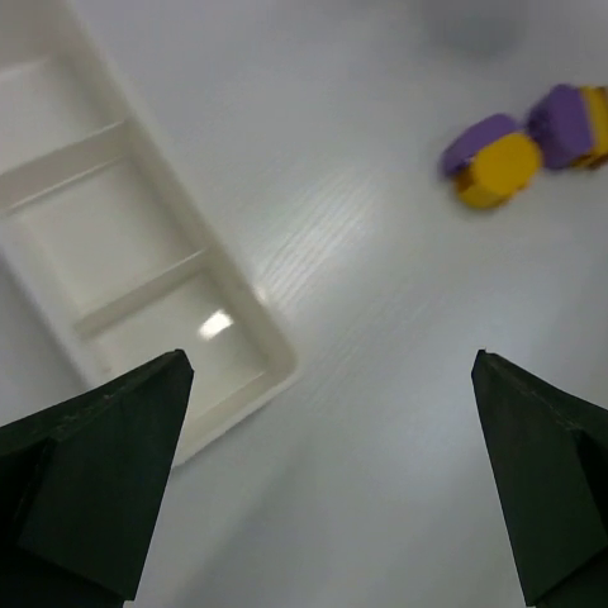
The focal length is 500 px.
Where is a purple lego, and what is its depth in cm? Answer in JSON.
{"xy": [559, 129], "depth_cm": 39.6}
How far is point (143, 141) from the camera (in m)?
0.285
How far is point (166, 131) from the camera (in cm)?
33.3
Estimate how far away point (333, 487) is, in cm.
31.9
